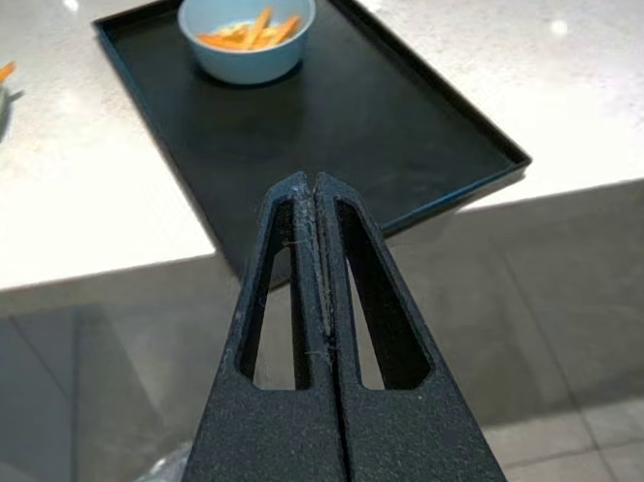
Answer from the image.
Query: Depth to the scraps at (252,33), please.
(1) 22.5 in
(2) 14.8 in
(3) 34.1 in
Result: 1
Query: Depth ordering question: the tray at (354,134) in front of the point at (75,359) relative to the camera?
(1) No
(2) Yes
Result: 2
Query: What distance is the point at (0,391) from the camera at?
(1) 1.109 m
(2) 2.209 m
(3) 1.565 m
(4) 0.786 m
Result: 4
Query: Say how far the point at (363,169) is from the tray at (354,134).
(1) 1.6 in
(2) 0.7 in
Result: 1
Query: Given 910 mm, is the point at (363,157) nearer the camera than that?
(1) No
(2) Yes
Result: 2
